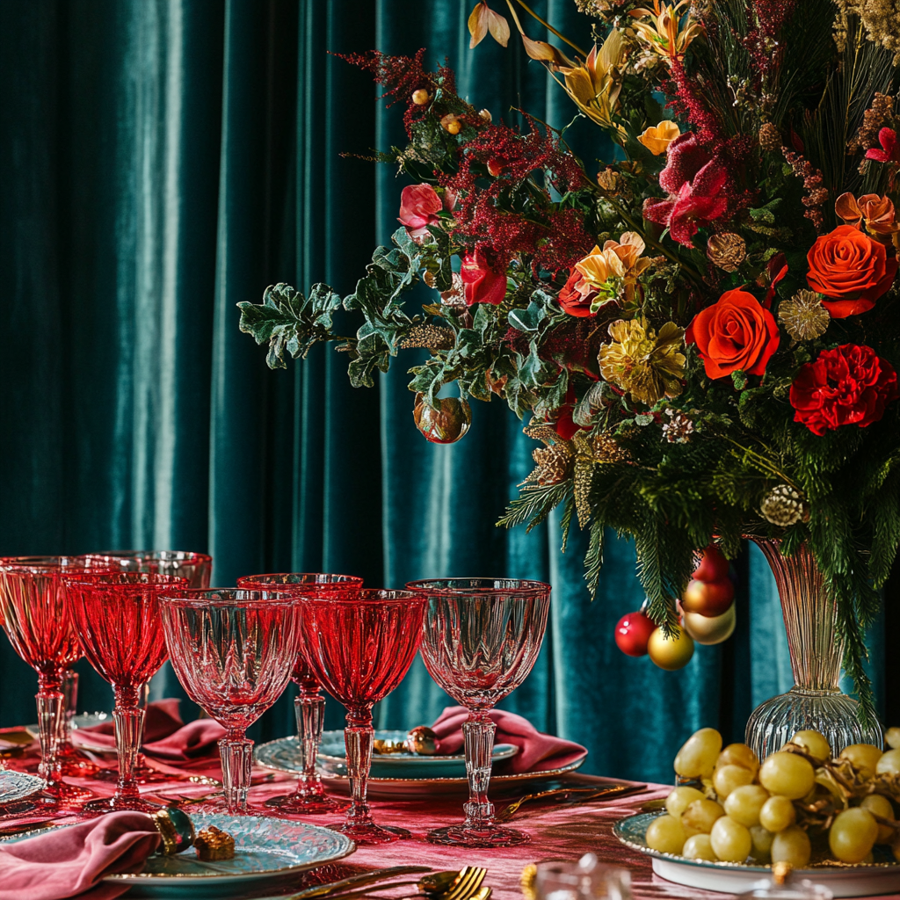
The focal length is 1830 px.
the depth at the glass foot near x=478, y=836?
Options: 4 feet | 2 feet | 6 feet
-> 4 feet
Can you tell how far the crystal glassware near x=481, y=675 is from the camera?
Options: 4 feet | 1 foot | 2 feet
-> 4 feet
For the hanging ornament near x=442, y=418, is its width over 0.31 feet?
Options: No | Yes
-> No
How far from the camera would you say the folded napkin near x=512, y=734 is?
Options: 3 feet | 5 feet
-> 5 feet
